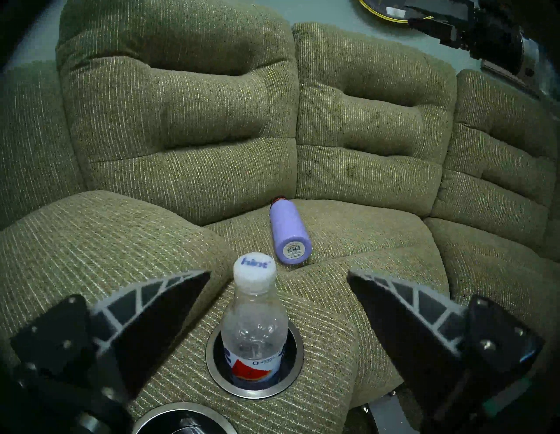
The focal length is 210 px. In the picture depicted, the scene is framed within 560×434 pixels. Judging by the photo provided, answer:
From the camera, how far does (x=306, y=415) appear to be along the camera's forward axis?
0.169 metres

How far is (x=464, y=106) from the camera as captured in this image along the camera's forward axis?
693 mm

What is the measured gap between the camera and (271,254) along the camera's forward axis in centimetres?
45.7

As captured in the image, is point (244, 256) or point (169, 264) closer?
point (244, 256)

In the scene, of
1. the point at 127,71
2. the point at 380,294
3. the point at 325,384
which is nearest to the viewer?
the point at 380,294

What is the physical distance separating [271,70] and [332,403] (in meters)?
0.777

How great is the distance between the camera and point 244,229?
0.537 meters

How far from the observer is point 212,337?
233mm

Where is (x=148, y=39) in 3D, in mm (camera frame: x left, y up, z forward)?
(292, 396, 386)

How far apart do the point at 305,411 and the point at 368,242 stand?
1.435 feet

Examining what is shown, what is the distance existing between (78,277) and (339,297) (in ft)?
1.231

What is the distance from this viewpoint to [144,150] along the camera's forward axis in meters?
0.445

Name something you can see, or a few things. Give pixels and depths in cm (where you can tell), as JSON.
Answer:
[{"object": "cup holder", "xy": [291, 378], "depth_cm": 19.8}, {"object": "lavender flask", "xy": [288, 230], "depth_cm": 43.2}, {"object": "clear bottle", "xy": [254, 330]}, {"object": "barcode sticker", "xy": [292, 249], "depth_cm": 42.2}]

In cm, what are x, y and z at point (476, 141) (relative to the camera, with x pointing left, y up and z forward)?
(-77.2, 29.0, 69.2)

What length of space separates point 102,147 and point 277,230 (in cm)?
40.8

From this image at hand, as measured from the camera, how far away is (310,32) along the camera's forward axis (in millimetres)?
673

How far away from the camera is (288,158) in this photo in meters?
0.711

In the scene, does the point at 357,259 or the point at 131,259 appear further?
the point at 357,259
